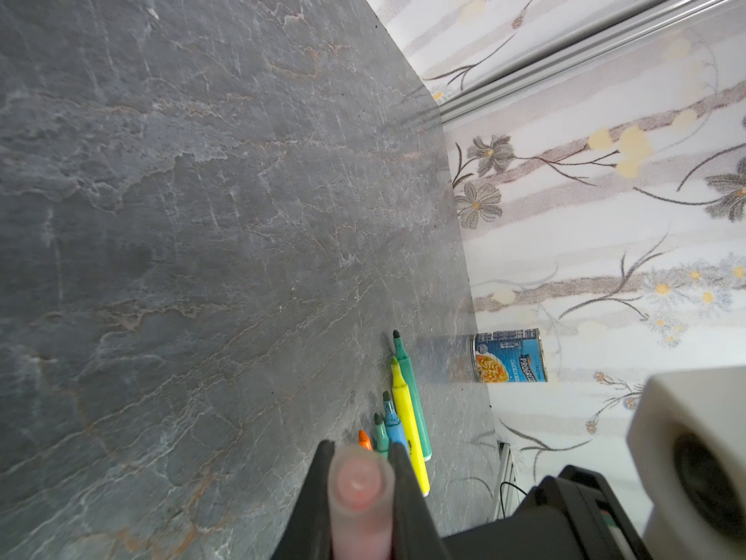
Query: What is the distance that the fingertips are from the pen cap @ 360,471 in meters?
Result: 0.017 meters.
